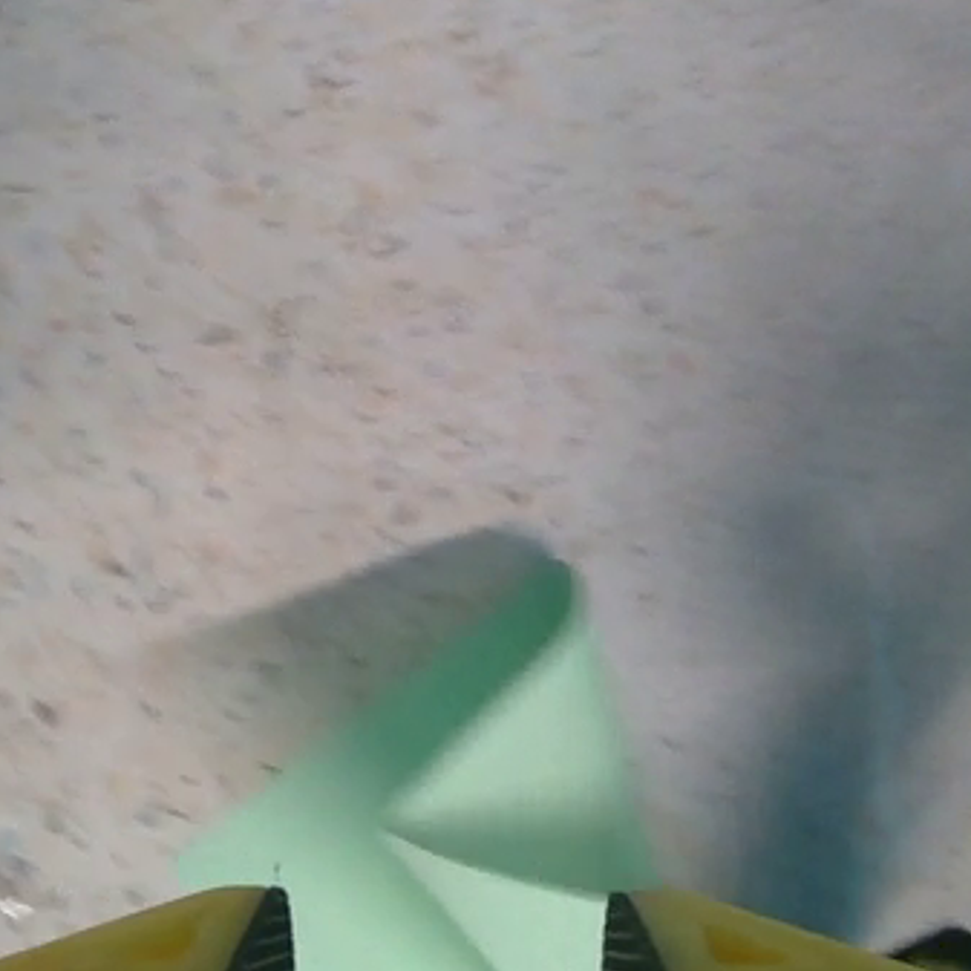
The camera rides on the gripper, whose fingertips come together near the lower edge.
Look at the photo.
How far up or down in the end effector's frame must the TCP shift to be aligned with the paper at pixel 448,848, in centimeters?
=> down by 6.8 cm
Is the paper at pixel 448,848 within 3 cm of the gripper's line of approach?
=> no
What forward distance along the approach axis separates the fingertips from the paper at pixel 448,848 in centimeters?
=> roughly 8.5 cm
